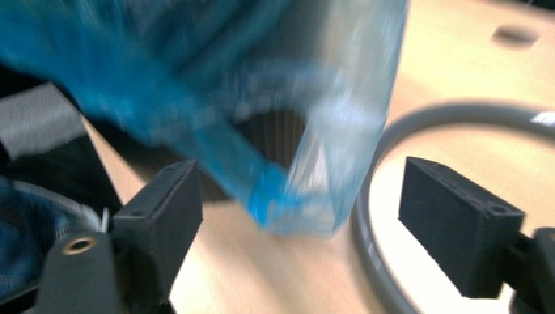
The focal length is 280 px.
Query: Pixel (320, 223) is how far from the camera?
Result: 8.6 inches
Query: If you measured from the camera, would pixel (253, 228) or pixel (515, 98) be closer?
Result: Pixel (253, 228)
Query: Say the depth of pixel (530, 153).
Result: 10.3 inches
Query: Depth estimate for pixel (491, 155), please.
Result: 10.4 inches
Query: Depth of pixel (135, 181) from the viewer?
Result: 10.7 inches
